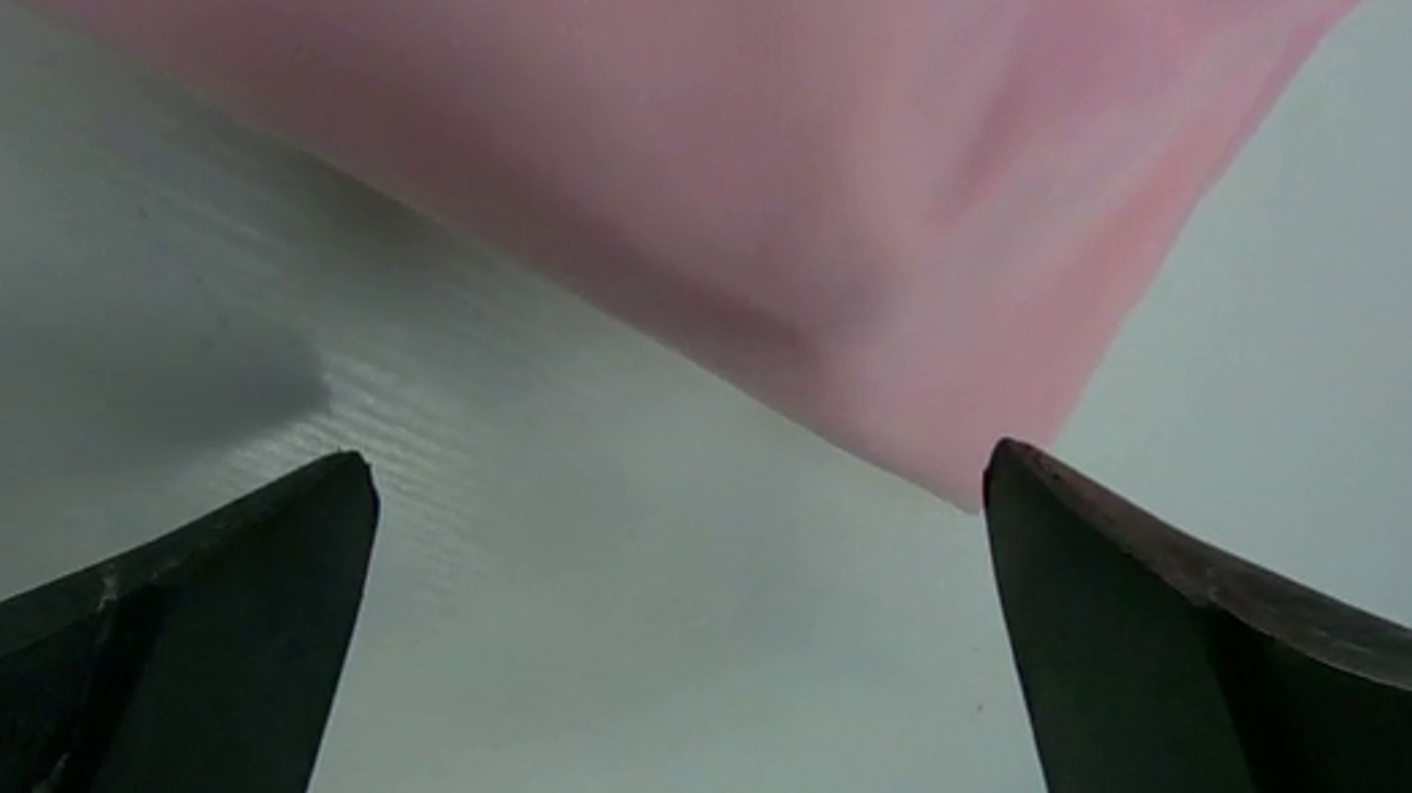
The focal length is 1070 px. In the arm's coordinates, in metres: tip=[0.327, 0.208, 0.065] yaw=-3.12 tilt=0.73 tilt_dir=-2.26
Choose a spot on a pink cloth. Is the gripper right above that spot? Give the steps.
Pink cloth: at (846, 17)
Spot straight below the gripper: (569, 383)
Error right in the image ≈ 0.051 m
Error up in the image ≈ 0.058 m
Image right, in the arm's axes = (cos(yaw), sin(yaw)) = (cos(-3.12), sin(-3.12)) = (-1.000, -0.022)
Image up, in the arm's axes = (-sin(yaw), cos(yaw)) = (0.022, -1.000)
Move = error right × image right + error up × image up = 0.051 × (-1.000, -0.022) + 0.058 × (0.022, -1.000) = (-0.050, -0.059) m
Goal = tip + move = (0.327, 0.208) + (-0.050, -0.059) = (0.277, 0.149) m
Distance to move = √((-0.050)² + (-0.059)²) = 0.077 m
Lined up (within 0.02 m)? 0.077 ≥ 0.02, so no
